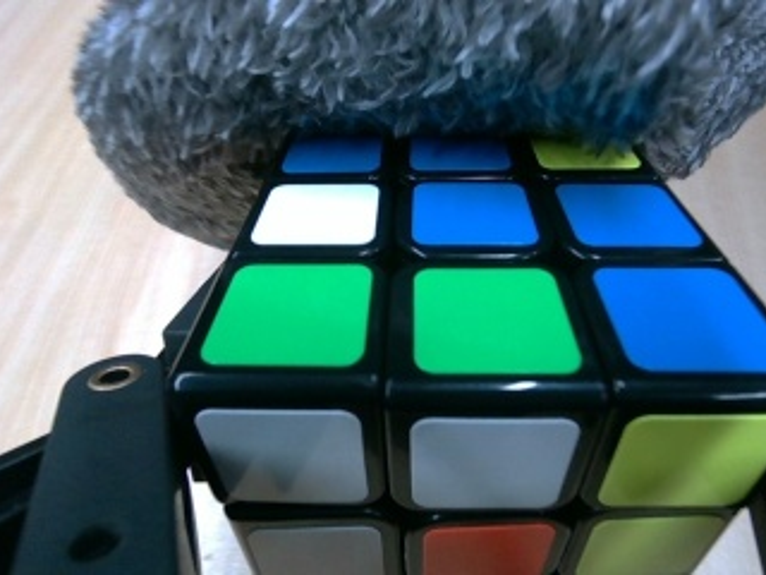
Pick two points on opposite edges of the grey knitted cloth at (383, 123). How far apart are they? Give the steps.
True span ≈ 13.1 cm
Endpoints: (84, 123), (740, 123)
Span in the image = 740 − 84 = 656 px
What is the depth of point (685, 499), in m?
0.069
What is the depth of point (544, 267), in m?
0.073
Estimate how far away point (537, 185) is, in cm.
8.5
